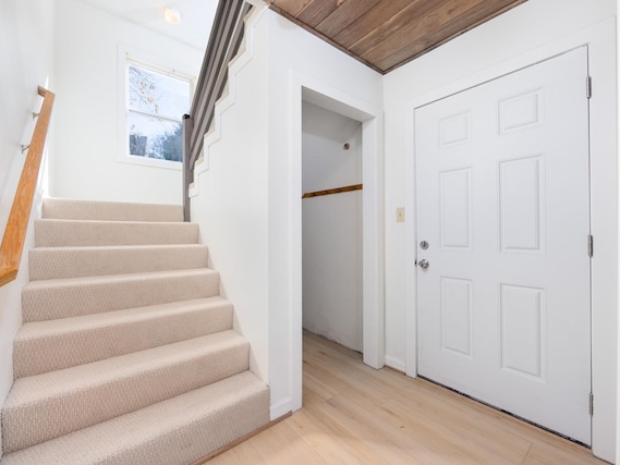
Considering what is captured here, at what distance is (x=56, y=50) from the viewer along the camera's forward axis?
281 centimetres

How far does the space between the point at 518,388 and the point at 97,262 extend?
8.82 feet

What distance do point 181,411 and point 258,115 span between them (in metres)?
1.63

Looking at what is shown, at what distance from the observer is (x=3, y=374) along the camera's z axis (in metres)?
1.05

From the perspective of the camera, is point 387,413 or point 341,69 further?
point 341,69

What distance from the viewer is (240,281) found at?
71.9 inches

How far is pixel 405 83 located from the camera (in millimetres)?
2127

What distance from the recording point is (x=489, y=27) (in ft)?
5.61

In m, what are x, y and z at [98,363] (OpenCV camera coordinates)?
(-1.08, 0.67, 1.36)

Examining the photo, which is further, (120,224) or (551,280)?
(120,224)

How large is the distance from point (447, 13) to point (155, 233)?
2.53 meters

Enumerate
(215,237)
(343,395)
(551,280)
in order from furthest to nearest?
1. (215,237)
2. (343,395)
3. (551,280)

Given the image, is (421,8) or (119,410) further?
(421,8)

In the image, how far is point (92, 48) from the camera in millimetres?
3039

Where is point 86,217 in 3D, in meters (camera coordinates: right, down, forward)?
(-1.84, -0.12, 2.20)

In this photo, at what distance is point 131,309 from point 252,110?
1.45m

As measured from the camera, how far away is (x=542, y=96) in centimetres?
154

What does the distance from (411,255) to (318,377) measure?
3.74ft

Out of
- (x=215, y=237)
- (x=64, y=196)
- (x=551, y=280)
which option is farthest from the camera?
(x=64, y=196)

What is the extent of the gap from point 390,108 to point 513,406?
2154 millimetres

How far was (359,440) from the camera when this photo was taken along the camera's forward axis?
144 cm

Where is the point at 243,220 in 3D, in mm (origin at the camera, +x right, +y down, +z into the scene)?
(-442, -79, 1799)

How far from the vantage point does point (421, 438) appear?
1463 mm
